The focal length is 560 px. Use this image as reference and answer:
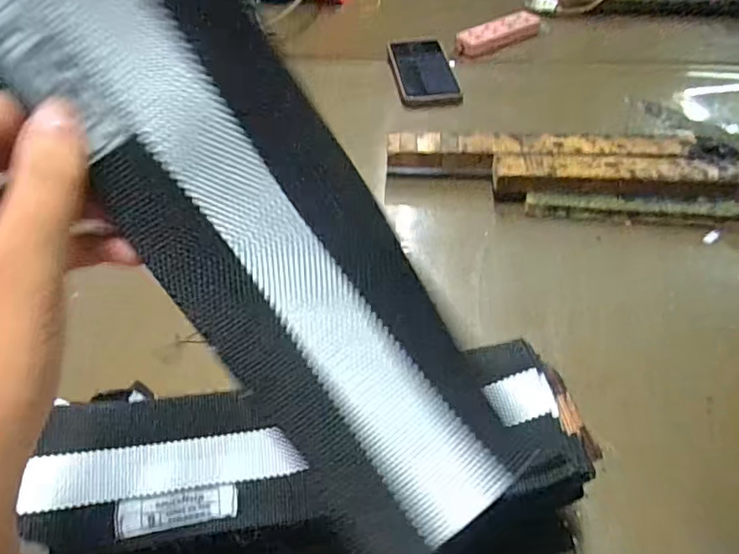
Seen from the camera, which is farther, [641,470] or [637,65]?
[637,65]

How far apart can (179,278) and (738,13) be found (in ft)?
3.88

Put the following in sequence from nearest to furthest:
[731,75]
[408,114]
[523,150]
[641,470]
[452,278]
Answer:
[641,470]
[452,278]
[523,150]
[408,114]
[731,75]

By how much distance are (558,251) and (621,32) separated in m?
0.80

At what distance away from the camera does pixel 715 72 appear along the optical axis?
3.536 ft

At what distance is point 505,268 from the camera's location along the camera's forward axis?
1.812 ft

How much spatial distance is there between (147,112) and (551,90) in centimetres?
80.7

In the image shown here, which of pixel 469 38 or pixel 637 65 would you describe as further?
pixel 637 65

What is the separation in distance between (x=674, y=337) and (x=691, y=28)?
844mm

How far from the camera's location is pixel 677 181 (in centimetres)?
58.4

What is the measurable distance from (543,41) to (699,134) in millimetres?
424

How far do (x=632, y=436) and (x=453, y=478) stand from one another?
0.29m

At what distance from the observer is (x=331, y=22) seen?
0.97 m

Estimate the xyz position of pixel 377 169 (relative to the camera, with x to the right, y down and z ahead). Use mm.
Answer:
(9, -125, 658)

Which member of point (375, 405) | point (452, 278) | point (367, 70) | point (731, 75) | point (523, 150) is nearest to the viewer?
point (375, 405)

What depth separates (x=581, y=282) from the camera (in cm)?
54.2

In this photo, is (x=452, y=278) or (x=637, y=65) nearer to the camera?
(x=452, y=278)

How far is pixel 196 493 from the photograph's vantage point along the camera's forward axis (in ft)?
0.97

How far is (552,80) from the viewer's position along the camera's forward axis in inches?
35.78

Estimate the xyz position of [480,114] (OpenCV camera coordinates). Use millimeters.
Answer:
(145, -213, 740)

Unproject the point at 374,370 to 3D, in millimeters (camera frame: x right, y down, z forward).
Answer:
(2, 34, 207)

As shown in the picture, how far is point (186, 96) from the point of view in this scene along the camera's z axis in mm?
175

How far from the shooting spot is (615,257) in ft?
1.85
